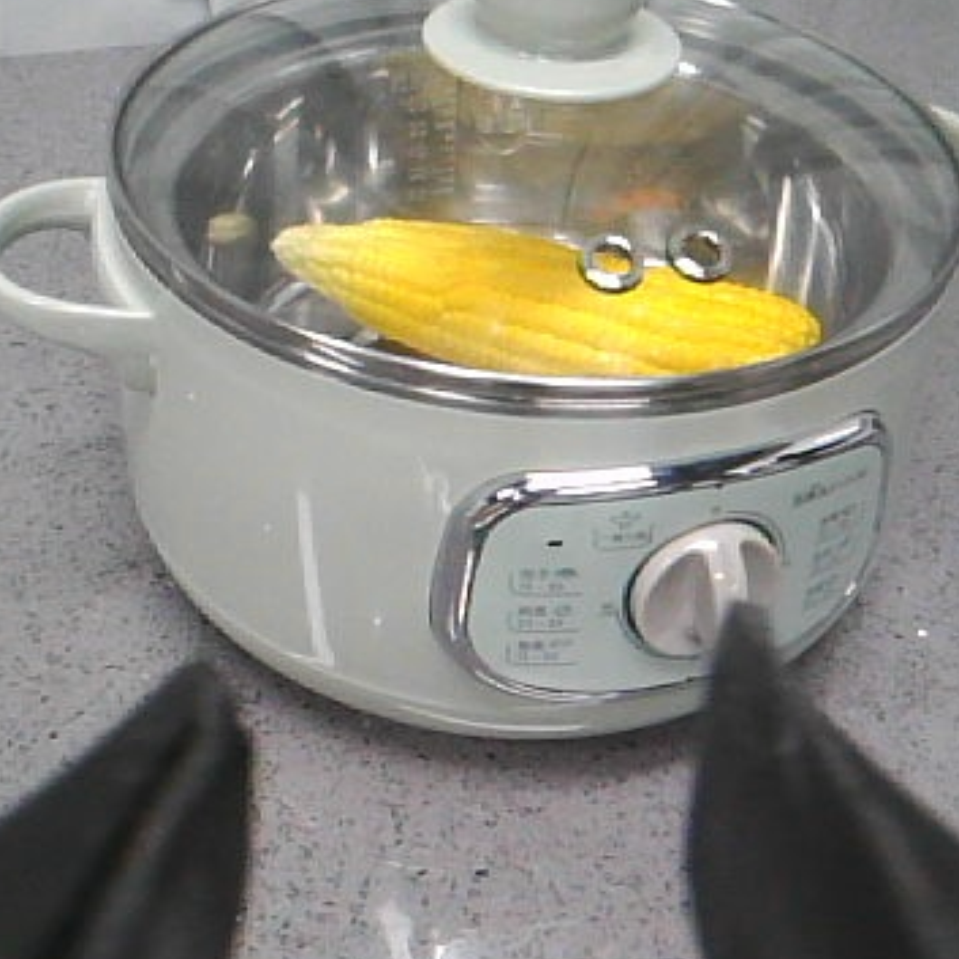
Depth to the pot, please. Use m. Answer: 0.309
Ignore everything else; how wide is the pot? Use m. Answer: 0.235
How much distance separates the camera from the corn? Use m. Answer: 0.411
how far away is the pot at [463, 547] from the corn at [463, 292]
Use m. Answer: 0.125
